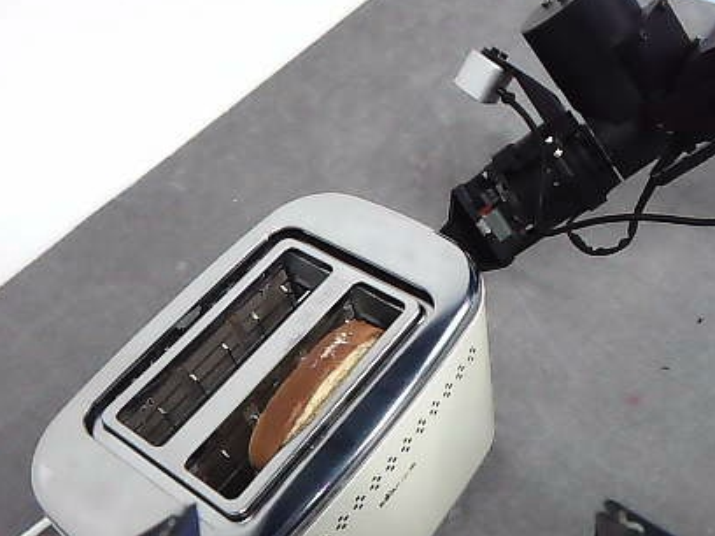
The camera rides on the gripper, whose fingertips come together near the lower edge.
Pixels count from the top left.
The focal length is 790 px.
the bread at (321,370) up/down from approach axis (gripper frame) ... 7.4 cm down
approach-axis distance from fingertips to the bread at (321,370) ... 27.5 cm
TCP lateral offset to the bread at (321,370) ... 4.0 cm to the left
